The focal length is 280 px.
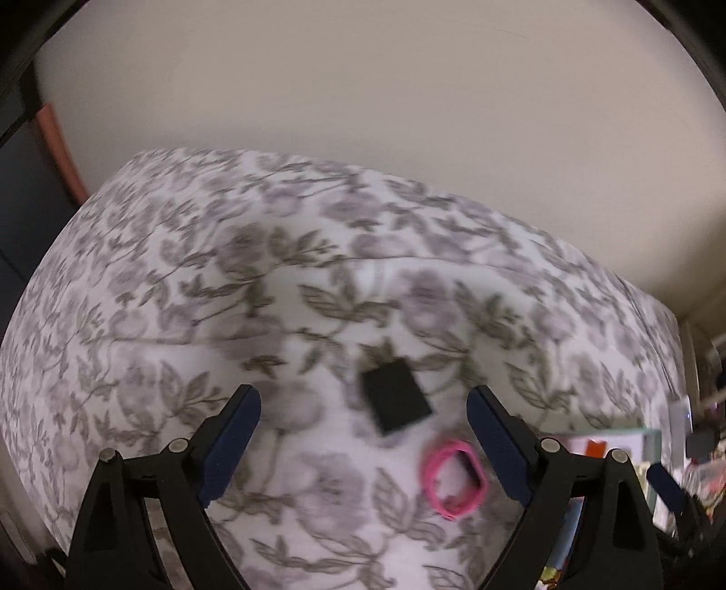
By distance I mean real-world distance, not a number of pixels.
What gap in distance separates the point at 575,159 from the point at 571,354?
0.250 metres

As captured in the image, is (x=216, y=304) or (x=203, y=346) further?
(x=216, y=304)

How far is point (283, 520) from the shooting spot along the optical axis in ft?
0.543

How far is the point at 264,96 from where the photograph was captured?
321mm

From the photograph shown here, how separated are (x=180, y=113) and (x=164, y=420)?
0.555 metres

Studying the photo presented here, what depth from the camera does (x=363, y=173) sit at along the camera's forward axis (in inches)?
14.01

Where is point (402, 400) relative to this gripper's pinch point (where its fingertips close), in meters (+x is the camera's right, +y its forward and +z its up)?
(0.029, 0.062, -0.029)

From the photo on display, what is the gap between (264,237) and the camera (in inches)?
11.55

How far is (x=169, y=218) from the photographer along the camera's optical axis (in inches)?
12.20

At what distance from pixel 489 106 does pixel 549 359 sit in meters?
0.301

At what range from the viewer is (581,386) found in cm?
22.6

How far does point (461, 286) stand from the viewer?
0.273 meters

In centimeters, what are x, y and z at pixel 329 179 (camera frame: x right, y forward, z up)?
(-4.4, 34.9, 18.1)

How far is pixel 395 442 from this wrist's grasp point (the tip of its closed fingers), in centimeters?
10.3

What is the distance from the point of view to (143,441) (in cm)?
17.8

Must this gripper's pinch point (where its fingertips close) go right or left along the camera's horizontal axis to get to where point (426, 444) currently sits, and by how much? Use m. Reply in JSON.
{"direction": "right", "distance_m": 0.052}

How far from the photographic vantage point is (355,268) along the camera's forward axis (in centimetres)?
27.6

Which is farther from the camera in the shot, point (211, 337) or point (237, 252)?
point (237, 252)

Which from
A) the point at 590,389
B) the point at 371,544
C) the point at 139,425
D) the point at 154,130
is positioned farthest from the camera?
the point at 154,130

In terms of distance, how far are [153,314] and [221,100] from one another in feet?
1.257

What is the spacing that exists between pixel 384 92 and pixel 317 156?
150 millimetres

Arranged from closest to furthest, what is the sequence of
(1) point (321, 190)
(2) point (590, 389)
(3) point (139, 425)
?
(3) point (139, 425) → (2) point (590, 389) → (1) point (321, 190)

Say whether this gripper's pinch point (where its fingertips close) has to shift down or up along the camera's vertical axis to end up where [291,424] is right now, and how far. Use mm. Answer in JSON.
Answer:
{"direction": "down", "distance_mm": 55}

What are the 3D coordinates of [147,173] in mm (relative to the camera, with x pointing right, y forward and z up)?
(-422, 375, 272)

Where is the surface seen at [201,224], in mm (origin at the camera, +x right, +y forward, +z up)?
(-206, 303, 112)

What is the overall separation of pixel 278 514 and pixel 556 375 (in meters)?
0.289

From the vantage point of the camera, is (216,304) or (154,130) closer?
(216,304)
